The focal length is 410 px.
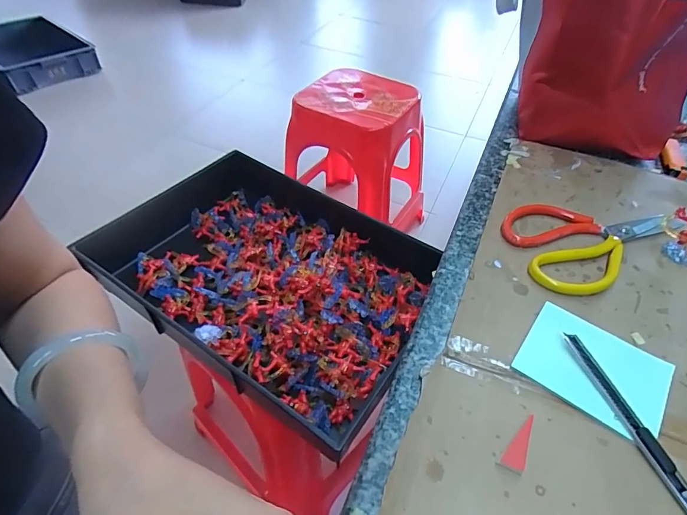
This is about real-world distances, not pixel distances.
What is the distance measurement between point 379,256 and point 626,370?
0.440 meters

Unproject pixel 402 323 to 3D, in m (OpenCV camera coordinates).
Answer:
(0.082, 0.091, 0.562)

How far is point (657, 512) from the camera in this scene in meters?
0.231

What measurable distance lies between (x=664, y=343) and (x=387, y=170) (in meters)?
0.896

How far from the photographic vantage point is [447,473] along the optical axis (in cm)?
24.9

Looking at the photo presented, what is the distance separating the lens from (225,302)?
61.1cm

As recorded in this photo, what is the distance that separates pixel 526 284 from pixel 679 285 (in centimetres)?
14.7

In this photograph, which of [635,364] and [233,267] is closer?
[635,364]

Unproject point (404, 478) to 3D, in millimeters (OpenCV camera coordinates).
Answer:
(38, 135, 248)

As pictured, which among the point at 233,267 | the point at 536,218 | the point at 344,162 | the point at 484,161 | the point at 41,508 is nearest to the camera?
the point at 41,508

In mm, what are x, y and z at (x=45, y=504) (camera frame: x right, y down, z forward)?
(-209, 174, 307)

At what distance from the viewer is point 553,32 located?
0.475m

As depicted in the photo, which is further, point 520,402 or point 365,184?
point 365,184

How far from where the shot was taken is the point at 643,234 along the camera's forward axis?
0.389 meters

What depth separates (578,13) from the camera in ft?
1.450

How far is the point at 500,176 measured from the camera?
47.0 cm

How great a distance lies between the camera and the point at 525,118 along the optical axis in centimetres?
52.0

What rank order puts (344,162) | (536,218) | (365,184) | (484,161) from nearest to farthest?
(536,218) → (484,161) → (365,184) → (344,162)

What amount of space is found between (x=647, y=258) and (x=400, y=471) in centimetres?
31.5

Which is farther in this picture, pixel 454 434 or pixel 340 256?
pixel 340 256

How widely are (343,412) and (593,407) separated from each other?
306 mm

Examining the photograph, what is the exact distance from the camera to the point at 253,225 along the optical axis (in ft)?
2.373

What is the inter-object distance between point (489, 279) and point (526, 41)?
371 millimetres
